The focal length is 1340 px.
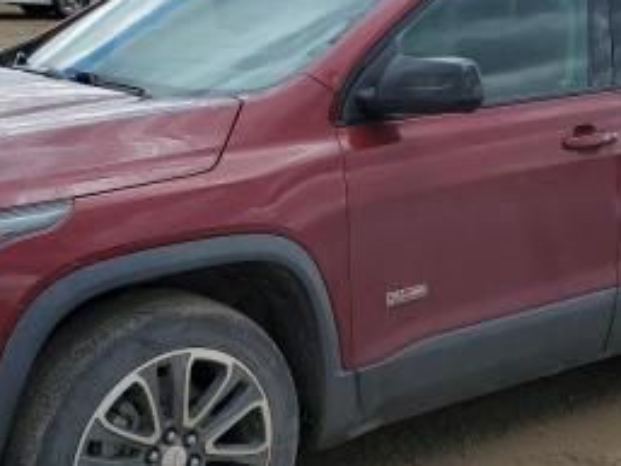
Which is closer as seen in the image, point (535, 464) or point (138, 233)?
point (138, 233)

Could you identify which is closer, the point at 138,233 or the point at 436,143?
the point at 138,233

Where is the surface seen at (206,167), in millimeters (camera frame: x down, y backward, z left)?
(-164, -3366, 260)

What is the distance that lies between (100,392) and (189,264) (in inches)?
15.0

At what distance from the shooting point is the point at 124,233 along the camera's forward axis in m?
3.19

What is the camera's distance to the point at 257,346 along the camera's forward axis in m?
3.47

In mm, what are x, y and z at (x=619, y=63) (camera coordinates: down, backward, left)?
(-558, -4418, -1021)

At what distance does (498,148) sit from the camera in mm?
3956

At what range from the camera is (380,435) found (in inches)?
182

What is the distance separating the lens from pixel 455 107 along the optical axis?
362 cm

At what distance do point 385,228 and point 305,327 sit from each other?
0.35 meters

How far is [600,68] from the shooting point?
14.3 ft

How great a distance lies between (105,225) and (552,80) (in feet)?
5.57

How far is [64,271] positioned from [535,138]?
1.62m

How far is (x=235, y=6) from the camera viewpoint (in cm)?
422

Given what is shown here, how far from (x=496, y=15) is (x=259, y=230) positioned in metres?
1.20

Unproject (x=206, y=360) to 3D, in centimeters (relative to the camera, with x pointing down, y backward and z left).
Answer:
(32, -338, 26)

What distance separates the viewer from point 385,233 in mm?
3691

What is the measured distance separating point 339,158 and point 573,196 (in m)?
0.94

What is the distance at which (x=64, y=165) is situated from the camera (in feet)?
10.4
